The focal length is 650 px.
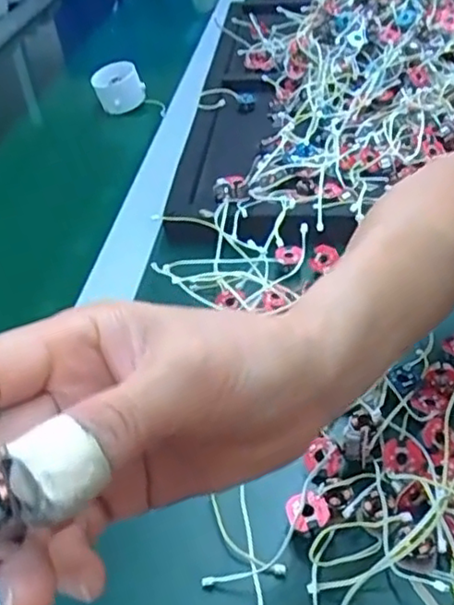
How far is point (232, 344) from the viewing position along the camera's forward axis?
18.5cm

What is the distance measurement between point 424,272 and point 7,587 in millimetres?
217

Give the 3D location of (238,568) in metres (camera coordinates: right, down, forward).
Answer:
(0.006, 0.122, 0.305)

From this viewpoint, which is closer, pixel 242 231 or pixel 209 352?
pixel 209 352

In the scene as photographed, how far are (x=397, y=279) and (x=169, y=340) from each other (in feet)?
0.424

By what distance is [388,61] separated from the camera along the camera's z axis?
2.020 ft

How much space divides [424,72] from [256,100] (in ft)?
0.556

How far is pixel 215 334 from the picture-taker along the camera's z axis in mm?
188

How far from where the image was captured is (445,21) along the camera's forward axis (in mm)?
633

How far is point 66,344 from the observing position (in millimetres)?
189

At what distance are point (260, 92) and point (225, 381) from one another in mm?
548

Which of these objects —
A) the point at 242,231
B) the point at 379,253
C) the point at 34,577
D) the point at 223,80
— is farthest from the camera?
the point at 223,80

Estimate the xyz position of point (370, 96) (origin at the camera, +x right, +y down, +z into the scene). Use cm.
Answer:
(13.8, -19.9, 61.1)

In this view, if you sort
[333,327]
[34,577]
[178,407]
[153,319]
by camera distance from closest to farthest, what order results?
[34,577] → [178,407] → [153,319] → [333,327]

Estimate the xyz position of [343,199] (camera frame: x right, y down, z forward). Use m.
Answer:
(0.090, -0.080, 0.493)

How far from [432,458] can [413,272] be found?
0.104 meters

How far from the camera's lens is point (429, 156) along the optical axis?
1.748 ft

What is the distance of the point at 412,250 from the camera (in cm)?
28.9

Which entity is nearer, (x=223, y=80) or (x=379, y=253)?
(x=379, y=253)

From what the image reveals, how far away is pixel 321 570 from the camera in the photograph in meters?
0.295

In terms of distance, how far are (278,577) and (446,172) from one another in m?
0.215

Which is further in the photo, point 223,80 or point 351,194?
point 223,80

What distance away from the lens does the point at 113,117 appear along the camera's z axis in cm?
73.6
